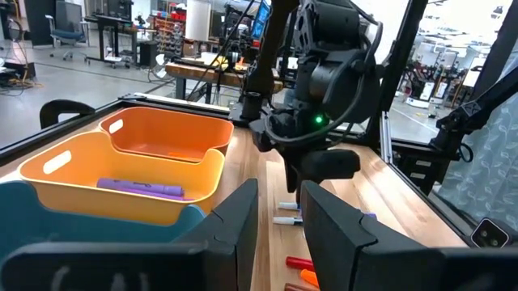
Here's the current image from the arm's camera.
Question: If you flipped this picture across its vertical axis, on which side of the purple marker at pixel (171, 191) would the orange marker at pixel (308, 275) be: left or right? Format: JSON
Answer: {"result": "left"}

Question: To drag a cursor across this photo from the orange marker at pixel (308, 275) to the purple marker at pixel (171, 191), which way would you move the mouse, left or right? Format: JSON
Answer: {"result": "left"}

